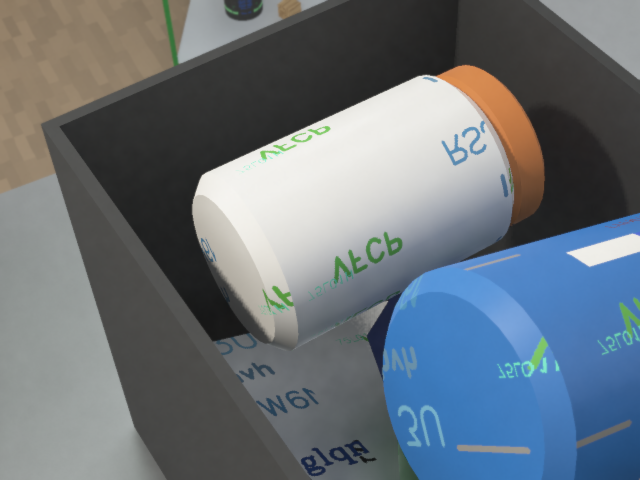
Which is closest to the camera between pixel (591, 423) and the jar located at (367, 203)? Answer in a sentence.
Pixel (591, 423) is nearer the lens.
Which is closest to the camera between pixel (156, 35) and pixel (217, 259)? Answer in a sentence.
Pixel (217, 259) is nearer the lens.
Which is closest to the camera between pixel (626, 276) and pixel (230, 77)? Answer in a sentence.
Pixel (626, 276) is nearer the lens.
Which is closest to the camera between pixel (349, 381) and pixel (634, 257)? Answer in a sentence.
Pixel (634, 257) is nearer the lens.
Distance of the jar located at (367, 203) relative to pixel (156, 35)? Answer in a sentence.
The distance is about 1.726 m.
